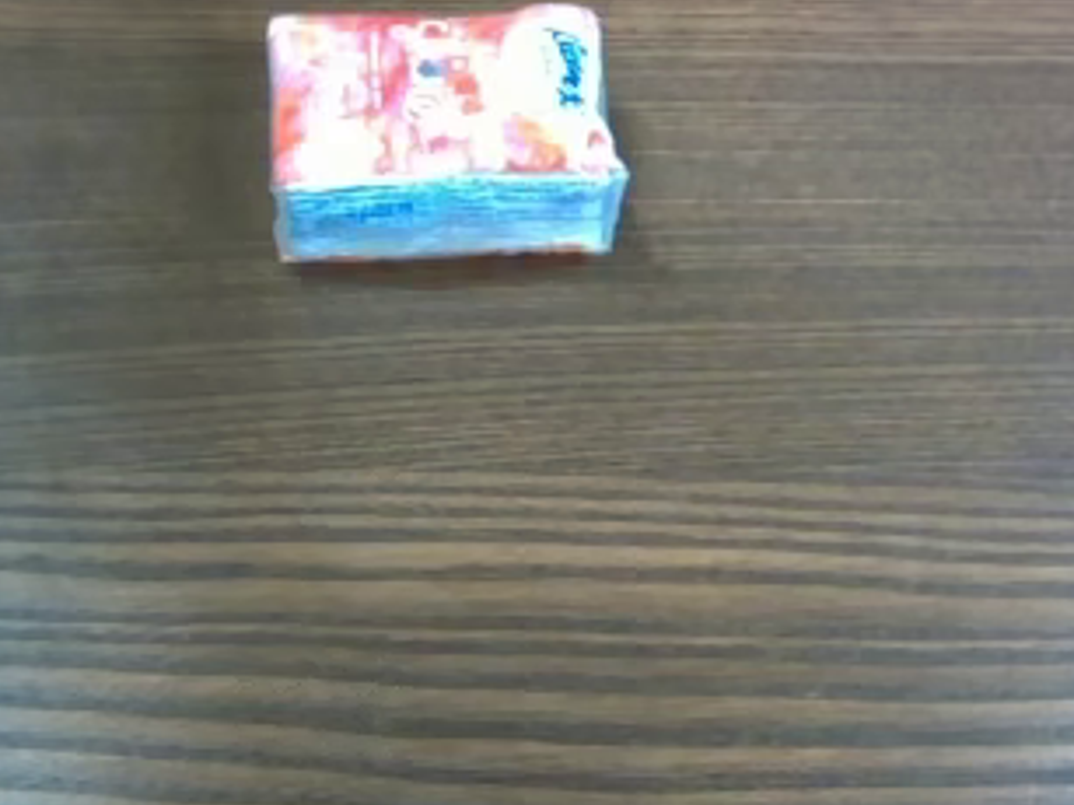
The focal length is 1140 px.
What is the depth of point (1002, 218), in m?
0.270
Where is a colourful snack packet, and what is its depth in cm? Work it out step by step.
Location: (449, 159)
Opposite edges: (276, 138), (608, 126)
Size in the image = √((608 - 276)² + (138 - 126)²) = 332 px
Physical size ≈ 6.9 cm
Distance from the camera = focal length · physical size / size in the image = 1140 · 6.9 / 332 = 23.7 cm
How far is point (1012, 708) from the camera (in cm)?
21.8
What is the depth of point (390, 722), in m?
0.212
